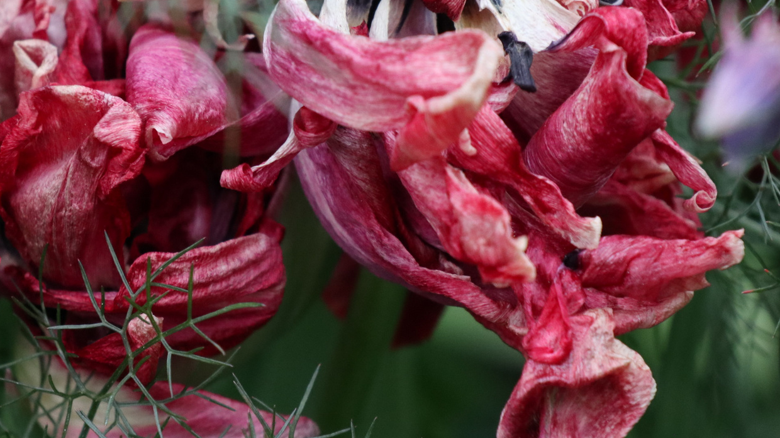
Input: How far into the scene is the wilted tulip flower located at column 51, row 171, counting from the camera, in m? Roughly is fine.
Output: 0.24 m.
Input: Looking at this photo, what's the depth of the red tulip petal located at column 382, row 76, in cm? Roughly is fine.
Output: Around 21 cm.
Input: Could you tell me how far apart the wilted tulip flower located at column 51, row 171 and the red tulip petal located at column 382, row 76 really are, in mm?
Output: About 64 mm apart.
